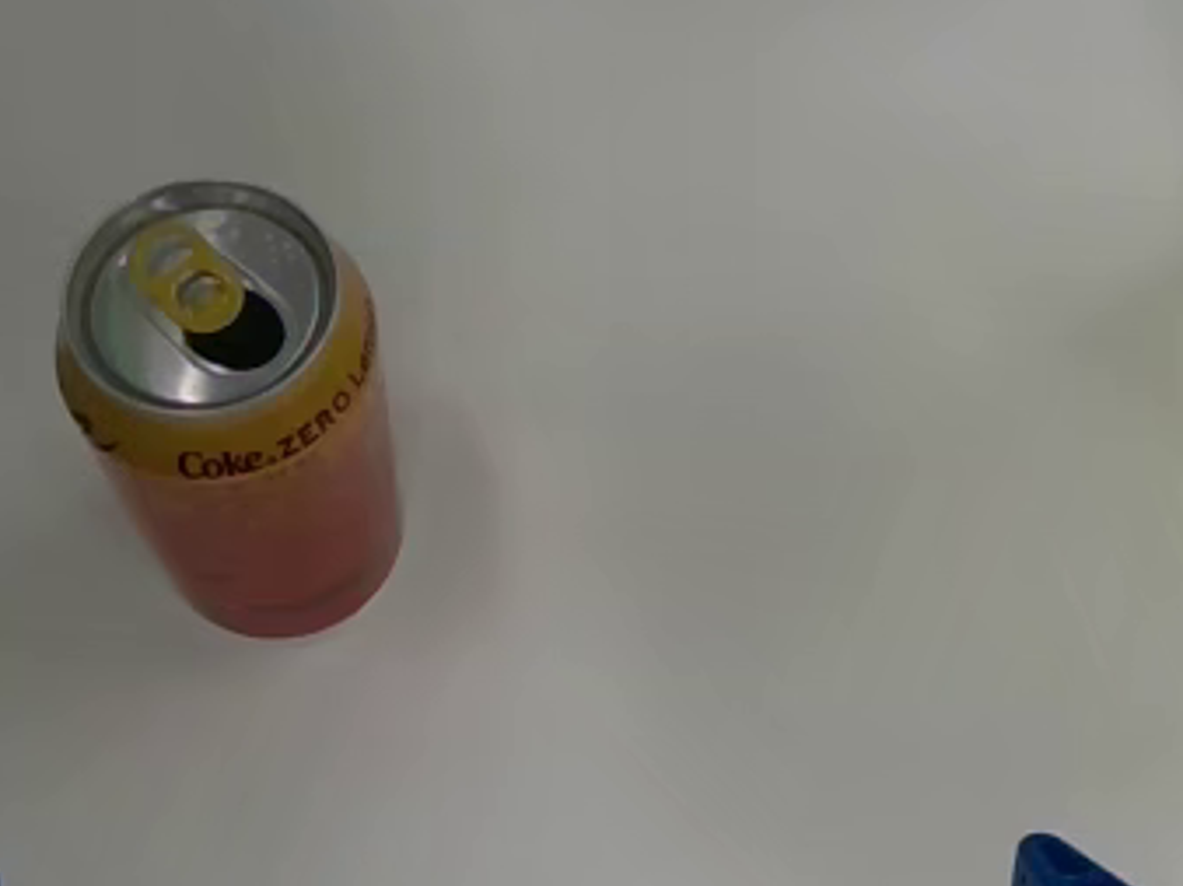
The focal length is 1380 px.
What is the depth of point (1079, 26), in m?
0.467
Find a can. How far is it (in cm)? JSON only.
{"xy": [232, 383], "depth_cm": 26.3}
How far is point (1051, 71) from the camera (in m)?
0.459
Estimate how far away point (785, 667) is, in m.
0.369
